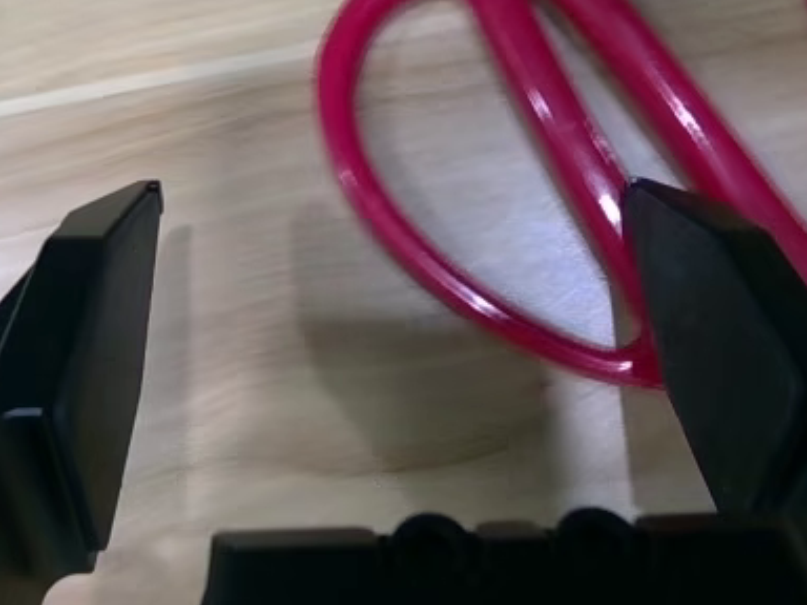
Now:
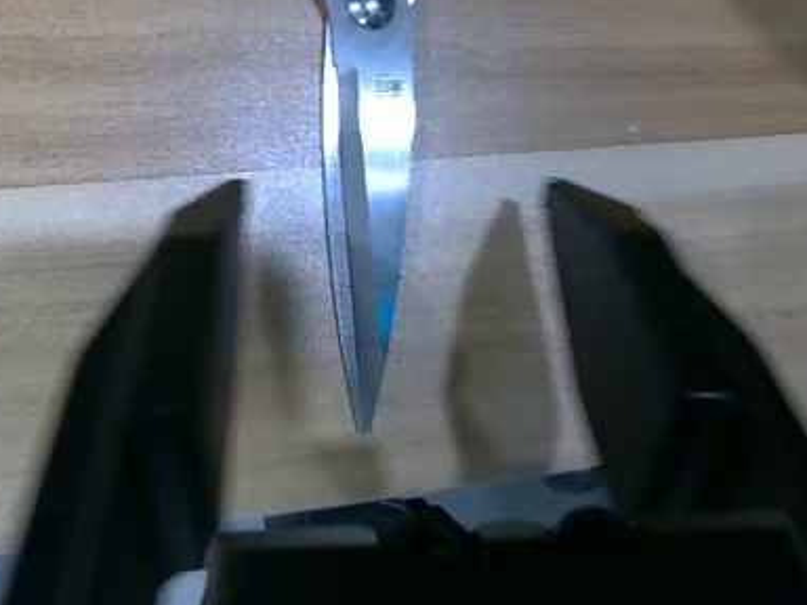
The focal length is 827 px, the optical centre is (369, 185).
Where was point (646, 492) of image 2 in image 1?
on the gripper
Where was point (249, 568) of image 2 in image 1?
on the gripper
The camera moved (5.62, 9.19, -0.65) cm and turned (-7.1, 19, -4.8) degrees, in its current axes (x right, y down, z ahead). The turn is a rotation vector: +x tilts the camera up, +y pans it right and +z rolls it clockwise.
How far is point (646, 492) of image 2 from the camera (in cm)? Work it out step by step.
Same point in image 1: it moves with the camera, so can't triangulate
Estimated depth: about 8.6 cm
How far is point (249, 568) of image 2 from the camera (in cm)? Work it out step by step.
Same point in image 1: it moves with the camera, so can't triangulate
Estimated depth: about 6.2 cm
